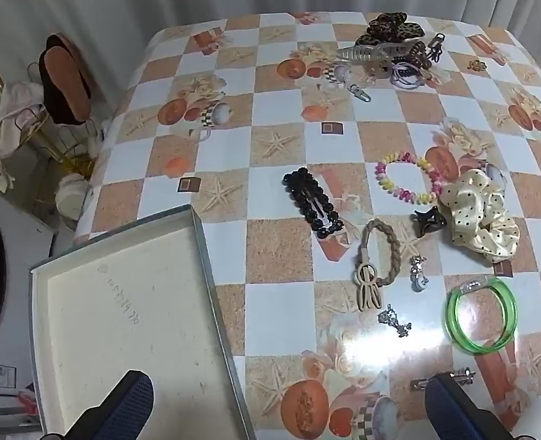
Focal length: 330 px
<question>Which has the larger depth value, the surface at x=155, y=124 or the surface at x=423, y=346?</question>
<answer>surface at x=155, y=124</answer>
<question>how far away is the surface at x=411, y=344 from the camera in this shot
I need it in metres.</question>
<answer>0.254</answer>
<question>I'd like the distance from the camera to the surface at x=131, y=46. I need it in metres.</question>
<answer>0.746</answer>
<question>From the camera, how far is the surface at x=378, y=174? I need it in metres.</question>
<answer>0.335</answer>
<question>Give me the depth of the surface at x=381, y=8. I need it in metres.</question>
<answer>0.644</answer>
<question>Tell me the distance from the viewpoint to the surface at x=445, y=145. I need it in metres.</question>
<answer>0.352</answer>
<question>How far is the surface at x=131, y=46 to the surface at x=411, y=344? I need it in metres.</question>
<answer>0.926</answer>
